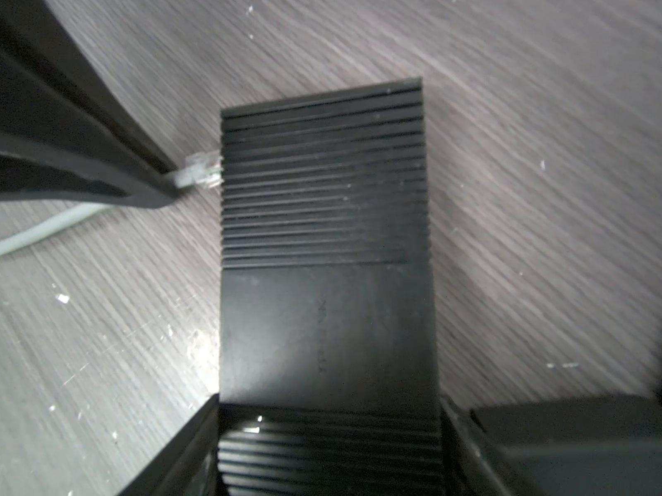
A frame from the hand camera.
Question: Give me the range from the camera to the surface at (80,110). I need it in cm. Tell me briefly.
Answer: Looks like 8.1 cm.

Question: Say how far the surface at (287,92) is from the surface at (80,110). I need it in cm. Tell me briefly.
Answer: That's roughly 7.1 cm.

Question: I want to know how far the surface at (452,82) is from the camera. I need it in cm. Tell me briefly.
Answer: Looks like 10.6 cm.

